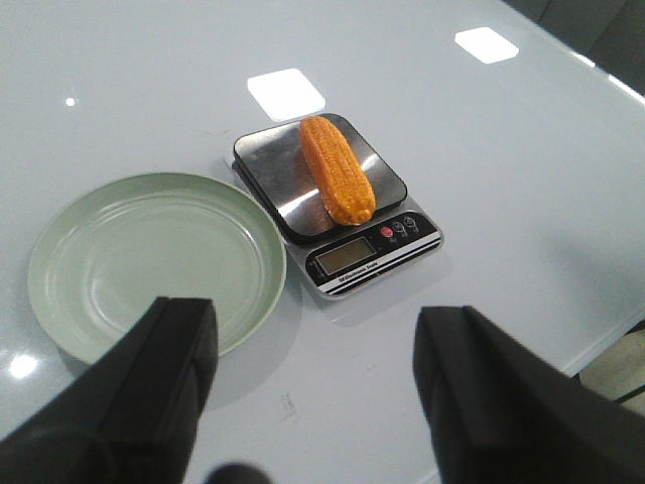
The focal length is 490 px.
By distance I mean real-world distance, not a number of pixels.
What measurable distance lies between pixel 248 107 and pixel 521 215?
33.9 cm

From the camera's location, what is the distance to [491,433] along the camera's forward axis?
7.8cm

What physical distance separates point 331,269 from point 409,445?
149 mm

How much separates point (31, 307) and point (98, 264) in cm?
6.5

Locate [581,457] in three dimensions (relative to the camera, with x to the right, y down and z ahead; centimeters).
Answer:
(3.4, 3.1, 6.5)

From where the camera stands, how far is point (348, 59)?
0.698 m

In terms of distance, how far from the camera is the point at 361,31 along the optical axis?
0.753 meters

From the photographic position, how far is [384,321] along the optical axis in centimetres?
43.5

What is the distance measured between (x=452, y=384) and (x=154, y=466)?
50 millimetres

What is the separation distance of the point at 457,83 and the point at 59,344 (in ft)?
1.925

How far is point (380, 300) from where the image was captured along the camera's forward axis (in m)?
0.447

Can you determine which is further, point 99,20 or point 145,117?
point 99,20

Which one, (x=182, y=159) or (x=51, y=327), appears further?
(x=182, y=159)

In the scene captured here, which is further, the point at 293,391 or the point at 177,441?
the point at 293,391

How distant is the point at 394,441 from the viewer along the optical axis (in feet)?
1.213

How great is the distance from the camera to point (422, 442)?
1.222 feet

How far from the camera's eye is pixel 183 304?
0.347 feet

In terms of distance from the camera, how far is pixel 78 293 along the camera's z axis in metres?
0.395

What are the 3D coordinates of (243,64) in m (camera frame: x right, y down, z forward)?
(-0.105, -0.204, 0.652)

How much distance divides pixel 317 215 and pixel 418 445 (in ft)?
0.669

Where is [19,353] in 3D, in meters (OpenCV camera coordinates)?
(-0.223, 0.098, 0.367)

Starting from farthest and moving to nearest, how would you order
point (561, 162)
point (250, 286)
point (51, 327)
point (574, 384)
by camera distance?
point (561, 162)
point (250, 286)
point (51, 327)
point (574, 384)

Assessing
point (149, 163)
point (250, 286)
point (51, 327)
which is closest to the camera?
point (51, 327)
